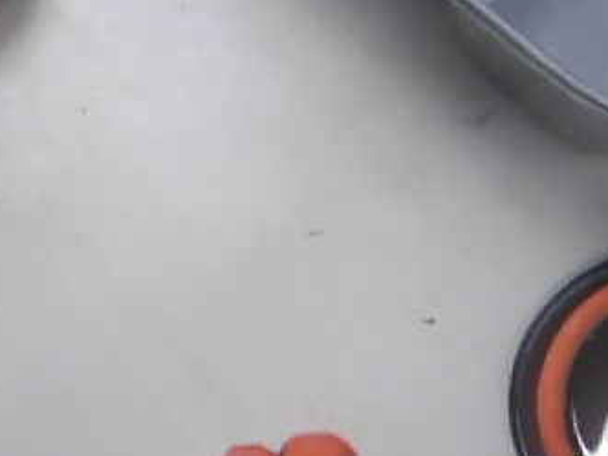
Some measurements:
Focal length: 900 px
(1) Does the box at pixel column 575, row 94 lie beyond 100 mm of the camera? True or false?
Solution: True
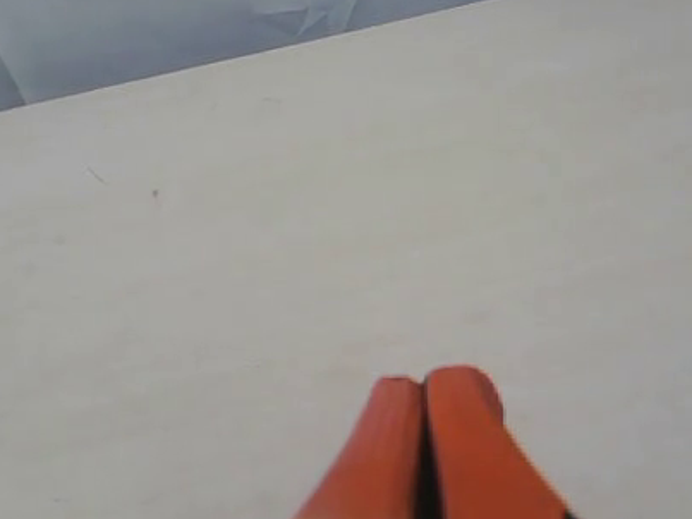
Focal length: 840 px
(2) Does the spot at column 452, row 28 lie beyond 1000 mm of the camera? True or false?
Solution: False
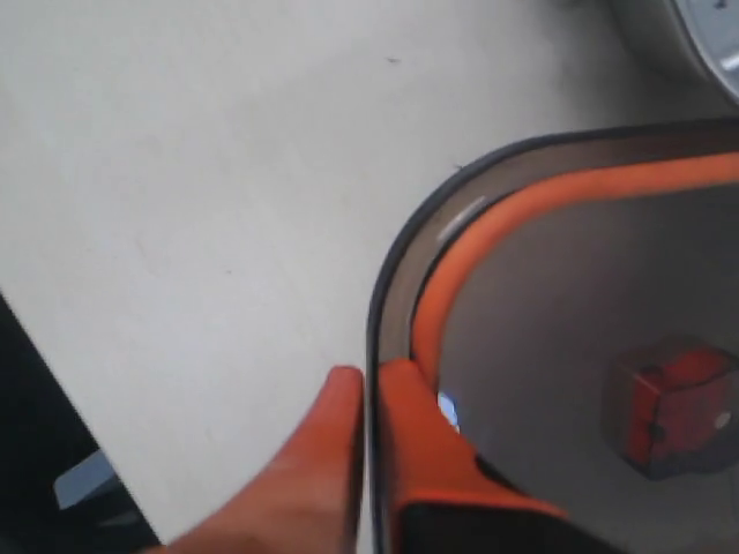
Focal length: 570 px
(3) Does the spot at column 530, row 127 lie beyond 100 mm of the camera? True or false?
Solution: True
